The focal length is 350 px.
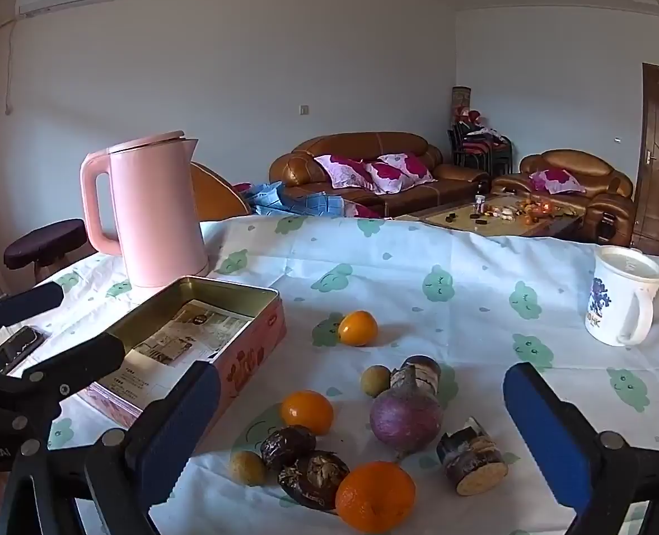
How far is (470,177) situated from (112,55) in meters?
3.471

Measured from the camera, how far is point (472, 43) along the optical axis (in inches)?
144.72

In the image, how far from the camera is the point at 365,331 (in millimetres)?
339

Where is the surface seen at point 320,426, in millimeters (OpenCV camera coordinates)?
(-8, 117, 234)

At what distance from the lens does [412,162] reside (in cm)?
313.7

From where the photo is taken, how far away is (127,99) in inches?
77.00

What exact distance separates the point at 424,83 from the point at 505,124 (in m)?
1.186

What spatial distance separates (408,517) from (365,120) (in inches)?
142.94

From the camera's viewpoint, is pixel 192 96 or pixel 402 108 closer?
pixel 192 96

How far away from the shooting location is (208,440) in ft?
0.782

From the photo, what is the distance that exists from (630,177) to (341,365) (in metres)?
4.228

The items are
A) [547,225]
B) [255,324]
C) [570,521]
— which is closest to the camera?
[570,521]

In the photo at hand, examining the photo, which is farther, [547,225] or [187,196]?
[547,225]

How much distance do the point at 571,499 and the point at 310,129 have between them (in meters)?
3.257

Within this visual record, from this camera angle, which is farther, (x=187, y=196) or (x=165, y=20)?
(x=165, y=20)

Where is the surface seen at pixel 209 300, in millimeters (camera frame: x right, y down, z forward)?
(-153, 42, 418)

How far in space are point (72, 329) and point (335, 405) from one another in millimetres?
384

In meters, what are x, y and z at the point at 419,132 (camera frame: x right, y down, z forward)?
(1.077, -1.661, 3.897)

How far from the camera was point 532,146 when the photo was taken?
3541 mm

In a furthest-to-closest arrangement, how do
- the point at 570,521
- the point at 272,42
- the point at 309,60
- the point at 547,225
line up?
1. the point at 309,60
2. the point at 272,42
3. the point at 547,225
4. the point at 570,521

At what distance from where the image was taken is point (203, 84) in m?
2.285

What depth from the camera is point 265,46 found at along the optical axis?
8.103ft

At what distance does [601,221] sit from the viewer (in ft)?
7.678
